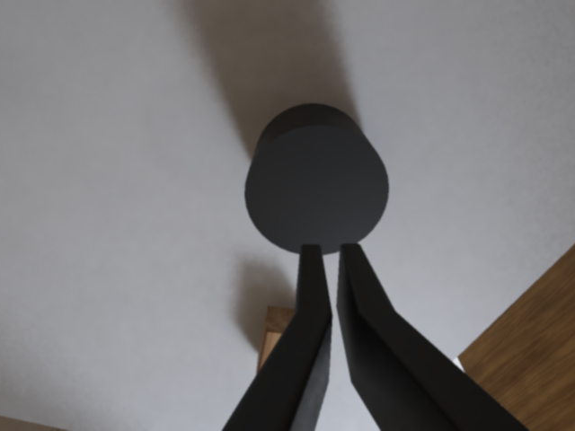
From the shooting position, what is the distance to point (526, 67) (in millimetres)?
155

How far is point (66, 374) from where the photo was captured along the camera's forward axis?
0.273m

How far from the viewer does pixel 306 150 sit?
5.11 inches

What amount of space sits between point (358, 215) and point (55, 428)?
21.60 inches

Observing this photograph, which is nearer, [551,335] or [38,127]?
[38,127]

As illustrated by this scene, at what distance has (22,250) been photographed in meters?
0.210

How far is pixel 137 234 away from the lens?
0.204 meters

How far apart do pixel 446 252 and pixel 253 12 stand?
0.174 meters

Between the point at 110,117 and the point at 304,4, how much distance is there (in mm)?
110

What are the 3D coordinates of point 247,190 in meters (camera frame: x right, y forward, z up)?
(-0.017, 0.139, 0.011)

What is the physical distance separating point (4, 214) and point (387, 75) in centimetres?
23.3

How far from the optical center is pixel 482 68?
15.5 cm

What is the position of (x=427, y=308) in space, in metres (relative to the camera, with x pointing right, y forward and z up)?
(0.099, 0.231, -0.066)

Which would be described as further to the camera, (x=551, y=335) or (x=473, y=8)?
(x=551, y=335)

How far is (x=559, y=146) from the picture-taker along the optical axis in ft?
0.567

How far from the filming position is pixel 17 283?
224 millimetres
